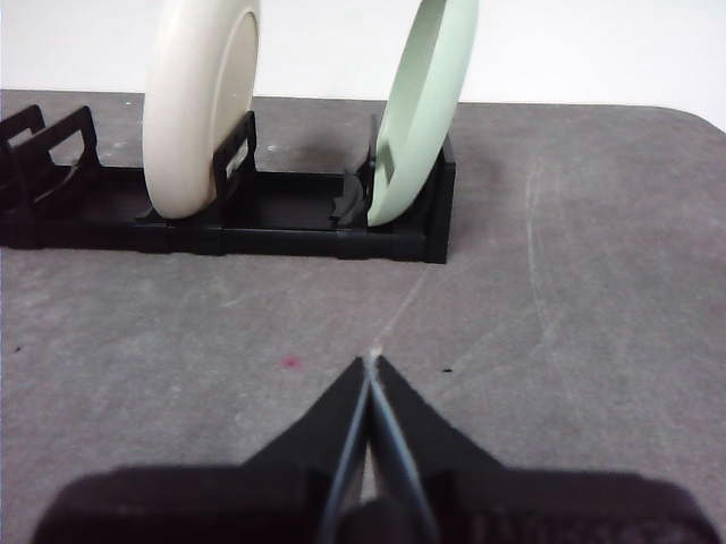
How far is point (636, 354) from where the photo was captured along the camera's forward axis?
1.015ft

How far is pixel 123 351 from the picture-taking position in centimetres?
30.4

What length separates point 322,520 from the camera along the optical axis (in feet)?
0.227

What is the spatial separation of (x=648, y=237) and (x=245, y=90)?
34.8 centimetres

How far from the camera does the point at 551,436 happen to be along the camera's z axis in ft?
0.852

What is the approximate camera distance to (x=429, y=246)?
1.258 ft

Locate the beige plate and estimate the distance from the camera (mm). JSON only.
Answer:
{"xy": [200, 101], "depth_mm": 311}

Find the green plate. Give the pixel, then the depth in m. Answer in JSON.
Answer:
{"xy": [424, 109], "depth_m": 0.295}

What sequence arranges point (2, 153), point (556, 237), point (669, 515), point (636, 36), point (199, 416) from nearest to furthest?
point (669, 515) → point (199, 416) → point (2, 153) → point (556, 237) → point (636, 36)

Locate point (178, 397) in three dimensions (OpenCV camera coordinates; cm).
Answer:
(-10.4, 6.8, 27.7)

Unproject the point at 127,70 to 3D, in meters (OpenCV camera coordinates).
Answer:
(-0.337, -0.275, 0.708)

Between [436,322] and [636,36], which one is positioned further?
[636,36]

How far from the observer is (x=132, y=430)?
0.258 m

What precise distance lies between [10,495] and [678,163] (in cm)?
62.6

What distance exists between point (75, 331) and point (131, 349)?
0.042 meters

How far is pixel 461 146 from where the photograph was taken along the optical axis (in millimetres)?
585

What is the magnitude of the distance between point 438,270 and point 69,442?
252mm

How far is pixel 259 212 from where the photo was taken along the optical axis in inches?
17.43

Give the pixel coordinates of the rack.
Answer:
[284, 221]

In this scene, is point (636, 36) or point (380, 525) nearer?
point (380, 525)
